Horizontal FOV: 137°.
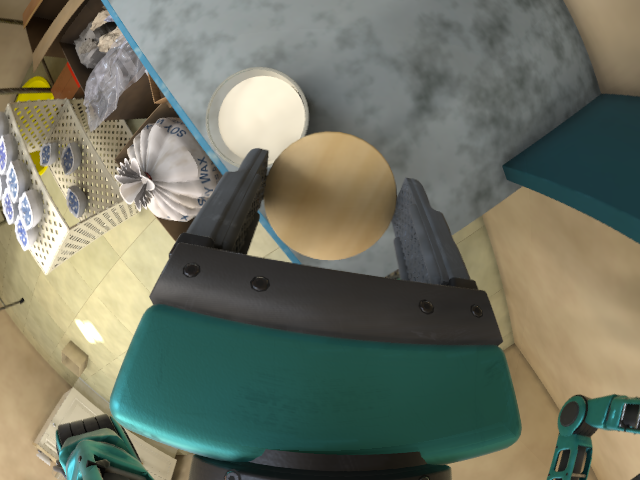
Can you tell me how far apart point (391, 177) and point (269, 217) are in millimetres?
73

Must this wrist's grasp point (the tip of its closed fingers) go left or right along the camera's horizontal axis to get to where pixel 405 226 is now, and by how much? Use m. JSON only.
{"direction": "right", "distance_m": 0.036}

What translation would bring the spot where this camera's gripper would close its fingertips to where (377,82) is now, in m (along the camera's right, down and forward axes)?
(0.045, -0.112, 0.063)

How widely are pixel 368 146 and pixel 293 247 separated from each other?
0.07 metres

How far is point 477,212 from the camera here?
0.864 feet

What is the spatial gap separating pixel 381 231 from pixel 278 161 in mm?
72

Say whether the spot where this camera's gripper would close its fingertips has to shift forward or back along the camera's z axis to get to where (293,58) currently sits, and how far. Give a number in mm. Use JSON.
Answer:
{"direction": "forward", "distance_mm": 54}

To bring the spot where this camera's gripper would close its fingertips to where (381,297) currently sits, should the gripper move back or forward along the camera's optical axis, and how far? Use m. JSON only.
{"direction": "back", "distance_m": 0.084}

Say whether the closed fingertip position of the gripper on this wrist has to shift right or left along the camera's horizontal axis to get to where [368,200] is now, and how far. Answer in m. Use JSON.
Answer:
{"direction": "right", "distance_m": 0.020}

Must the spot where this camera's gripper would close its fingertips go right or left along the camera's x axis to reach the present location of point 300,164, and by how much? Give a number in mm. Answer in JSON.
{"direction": "left", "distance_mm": 19}

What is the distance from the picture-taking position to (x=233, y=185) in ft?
0.35

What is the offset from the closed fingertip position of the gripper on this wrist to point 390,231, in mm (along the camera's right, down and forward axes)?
(65, 23, 122)

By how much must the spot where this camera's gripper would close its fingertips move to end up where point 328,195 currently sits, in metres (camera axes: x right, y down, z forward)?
(-0.003, 0.007, -0.001)

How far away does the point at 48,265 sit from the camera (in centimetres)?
46.4

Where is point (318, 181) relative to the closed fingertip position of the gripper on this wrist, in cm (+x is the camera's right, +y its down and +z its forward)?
(-0.9, 0.0, -0.4)

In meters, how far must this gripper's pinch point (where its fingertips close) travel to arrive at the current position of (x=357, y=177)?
0.01

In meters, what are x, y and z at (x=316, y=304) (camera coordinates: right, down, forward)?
(-0.001, 0.015, 0.061)

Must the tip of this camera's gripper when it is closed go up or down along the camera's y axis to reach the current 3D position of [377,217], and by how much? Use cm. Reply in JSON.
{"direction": "down", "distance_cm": 1.9}

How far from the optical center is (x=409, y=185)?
0.14 m

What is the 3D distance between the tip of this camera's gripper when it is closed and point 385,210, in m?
0.03
